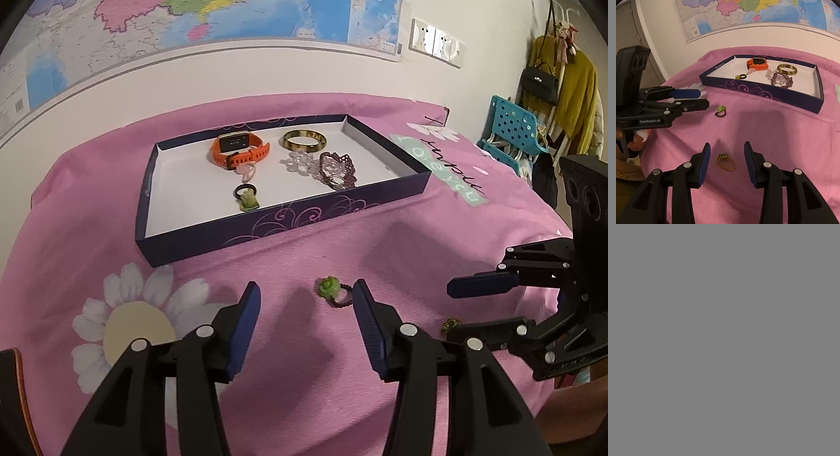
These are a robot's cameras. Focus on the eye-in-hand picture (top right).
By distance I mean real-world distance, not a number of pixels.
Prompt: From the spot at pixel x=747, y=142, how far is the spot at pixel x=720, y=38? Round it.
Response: About 54cm

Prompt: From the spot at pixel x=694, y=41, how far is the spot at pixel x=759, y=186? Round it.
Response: About 76cm

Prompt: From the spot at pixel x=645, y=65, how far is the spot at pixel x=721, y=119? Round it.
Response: About 17cm

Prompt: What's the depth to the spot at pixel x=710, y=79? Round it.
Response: About 26cm

